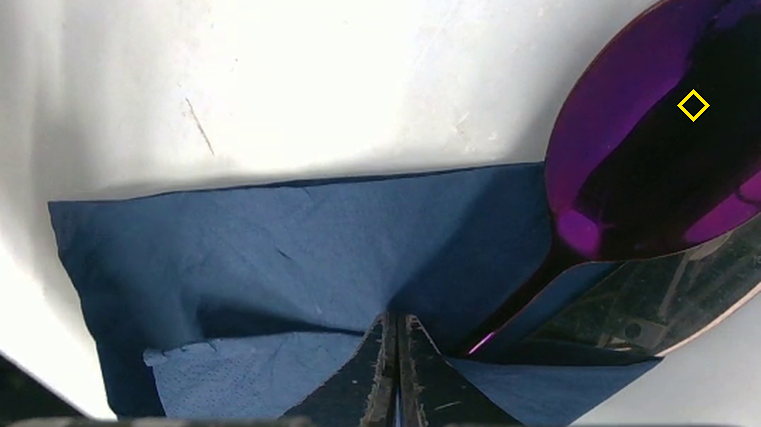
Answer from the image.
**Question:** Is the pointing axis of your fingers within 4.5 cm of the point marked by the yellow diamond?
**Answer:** Nope

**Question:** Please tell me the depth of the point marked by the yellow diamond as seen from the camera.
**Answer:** 9.7 cm

